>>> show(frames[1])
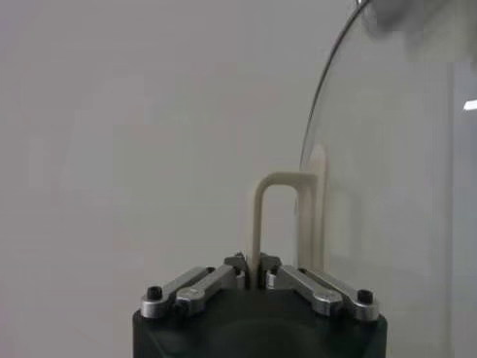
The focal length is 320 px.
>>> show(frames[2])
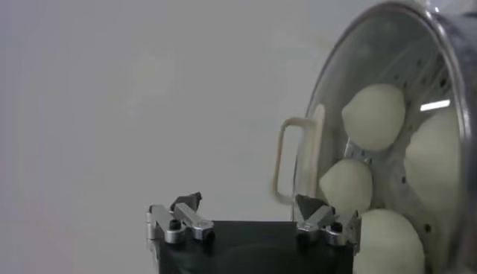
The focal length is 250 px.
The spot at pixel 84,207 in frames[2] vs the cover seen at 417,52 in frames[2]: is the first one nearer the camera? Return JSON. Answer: {"value": false}
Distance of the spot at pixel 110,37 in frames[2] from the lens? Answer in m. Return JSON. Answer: {"value_m": 0.602}
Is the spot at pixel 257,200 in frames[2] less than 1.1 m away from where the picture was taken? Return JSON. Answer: {"value": true}
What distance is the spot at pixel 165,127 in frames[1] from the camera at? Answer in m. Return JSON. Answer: {"value_m": 0.586}
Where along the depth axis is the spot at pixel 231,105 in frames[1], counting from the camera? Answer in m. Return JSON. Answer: {"value_m": 0.571}
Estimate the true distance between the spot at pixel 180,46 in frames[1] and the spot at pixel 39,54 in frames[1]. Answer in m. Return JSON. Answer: {"value_m": 0.279}
